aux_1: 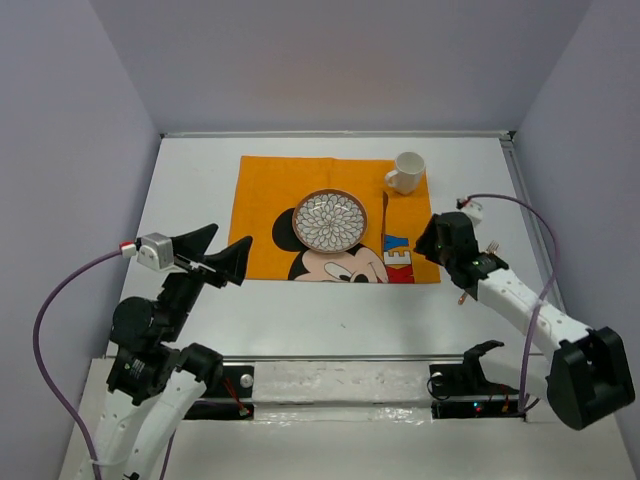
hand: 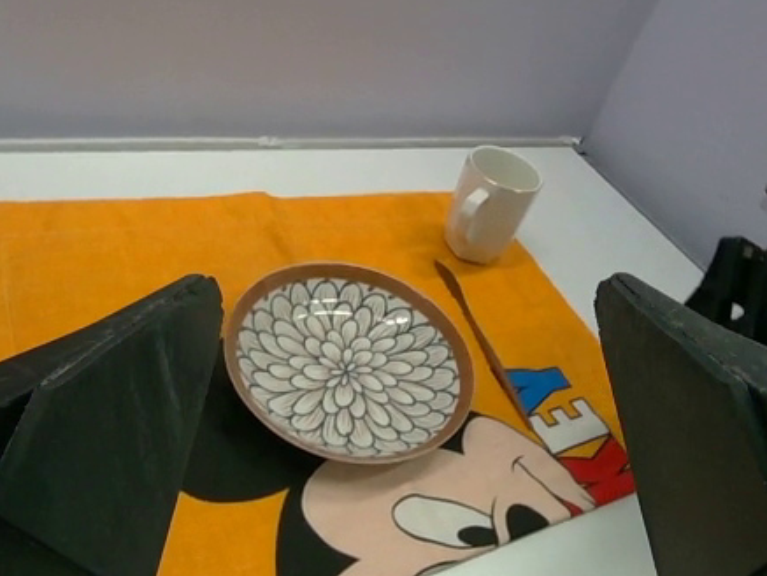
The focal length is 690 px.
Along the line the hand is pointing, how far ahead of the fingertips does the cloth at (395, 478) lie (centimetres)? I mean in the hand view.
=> roughly 8.2 centimeters
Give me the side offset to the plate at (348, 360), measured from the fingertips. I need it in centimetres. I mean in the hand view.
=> left: 6.6 centimeters
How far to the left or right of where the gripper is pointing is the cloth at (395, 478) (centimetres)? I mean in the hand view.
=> left: 2.3 centimeters
